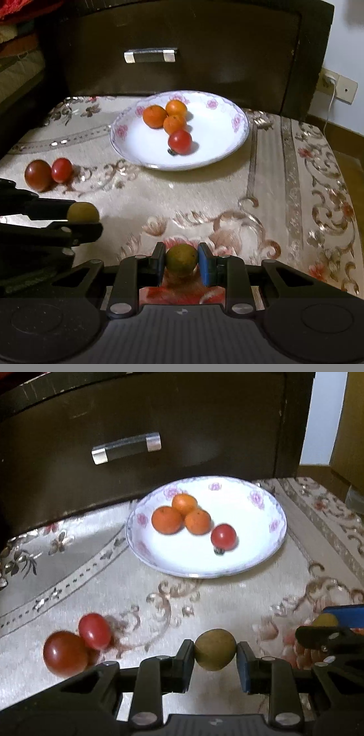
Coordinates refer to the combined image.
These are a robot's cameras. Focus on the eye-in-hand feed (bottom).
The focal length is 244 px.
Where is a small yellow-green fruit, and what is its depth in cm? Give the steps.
Position in the image: (215, 650)
Opposite edges: (215, 629), (216, 671)
Size in pixels = sqrt((216 - 215)**2 + (671 - 629)**2) = 42 px
Actual size ~ 2.7 cm
Distance from the camera = focal length * actual size / size in pixels = 244 * 2.7 / 42 = 15.7 cm
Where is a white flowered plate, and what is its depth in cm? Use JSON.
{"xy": [265, 555], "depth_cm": 22.2}
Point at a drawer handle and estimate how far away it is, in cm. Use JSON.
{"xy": [126, 448], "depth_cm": 25.0}
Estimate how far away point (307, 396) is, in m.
0.254
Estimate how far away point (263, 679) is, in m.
0.105
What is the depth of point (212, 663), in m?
0.143
